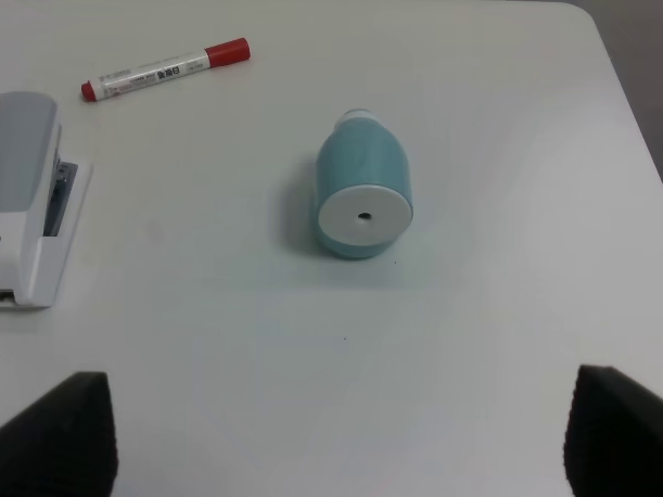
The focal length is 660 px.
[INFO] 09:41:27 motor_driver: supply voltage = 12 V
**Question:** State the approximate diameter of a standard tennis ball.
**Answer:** About 6.7 cm

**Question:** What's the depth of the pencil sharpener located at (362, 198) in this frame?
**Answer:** 40.0 centimeters

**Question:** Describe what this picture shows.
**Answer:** A pale tabletop holds a rounded teal object with a light circular face and a small hole, a marker, and part of a grey and white desk device at the left edge, with dark gripper tips in the lower corners.

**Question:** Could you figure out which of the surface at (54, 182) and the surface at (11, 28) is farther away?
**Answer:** the surface at (11, 28)

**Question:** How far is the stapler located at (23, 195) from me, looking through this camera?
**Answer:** 40.3 centimeters

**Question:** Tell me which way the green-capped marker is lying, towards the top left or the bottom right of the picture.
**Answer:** The marker's cap is red, not green, and it lies towards the top left.

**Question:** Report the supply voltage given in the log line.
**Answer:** 12 V

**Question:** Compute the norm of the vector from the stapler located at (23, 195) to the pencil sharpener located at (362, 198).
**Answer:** 20.5 centimeters

